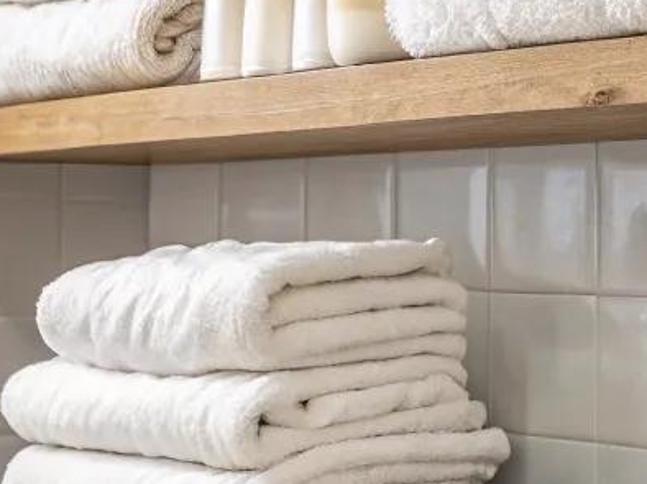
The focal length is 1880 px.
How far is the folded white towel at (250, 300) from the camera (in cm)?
138.0
